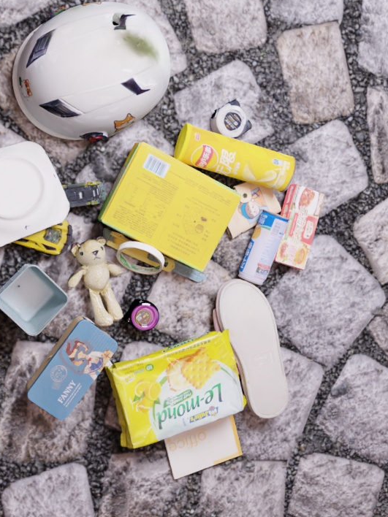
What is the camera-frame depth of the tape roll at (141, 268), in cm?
118.7
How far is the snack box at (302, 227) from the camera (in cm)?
128.6
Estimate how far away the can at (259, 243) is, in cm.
125.2
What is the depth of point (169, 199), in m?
1.154
